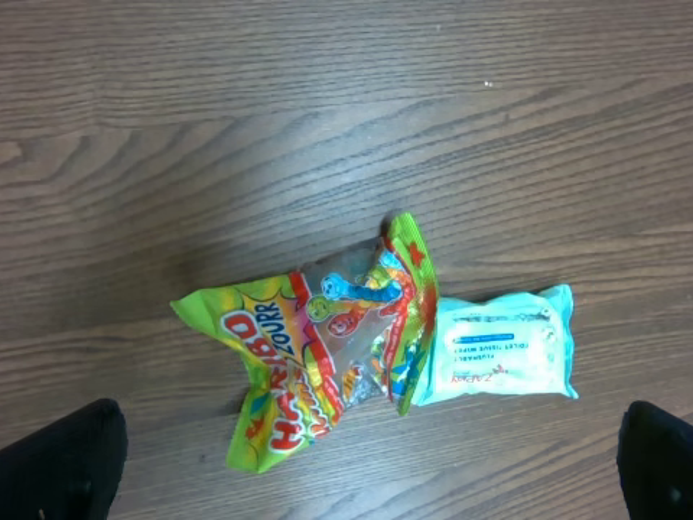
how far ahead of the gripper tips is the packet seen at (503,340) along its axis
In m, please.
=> 0.205 metres
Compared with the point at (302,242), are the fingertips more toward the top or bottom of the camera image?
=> bottom
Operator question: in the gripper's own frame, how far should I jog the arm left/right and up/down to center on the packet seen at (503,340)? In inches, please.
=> right by 3.8 inches; down by 4.9 inches
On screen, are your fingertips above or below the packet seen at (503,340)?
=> below
